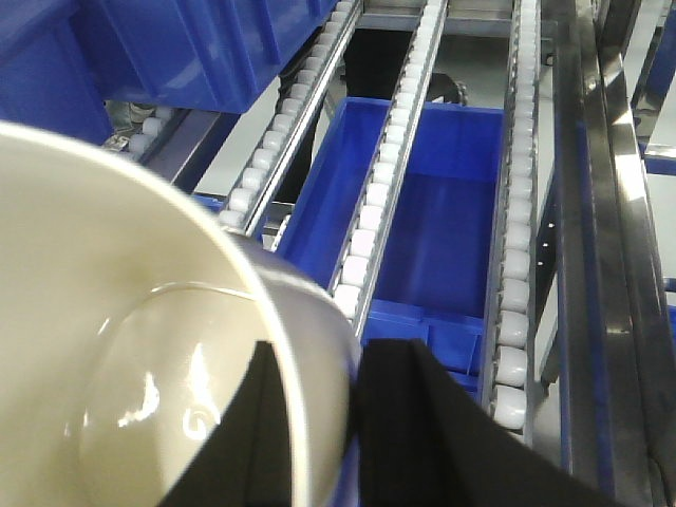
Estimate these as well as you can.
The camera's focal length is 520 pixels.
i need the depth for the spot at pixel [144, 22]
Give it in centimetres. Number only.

56.3

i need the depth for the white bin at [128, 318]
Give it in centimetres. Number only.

17.5

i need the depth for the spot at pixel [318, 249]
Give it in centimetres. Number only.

94.9

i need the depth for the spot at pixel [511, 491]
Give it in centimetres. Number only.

6.7

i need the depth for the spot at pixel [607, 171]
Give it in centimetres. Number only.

52.7

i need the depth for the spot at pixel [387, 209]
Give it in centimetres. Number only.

56.3

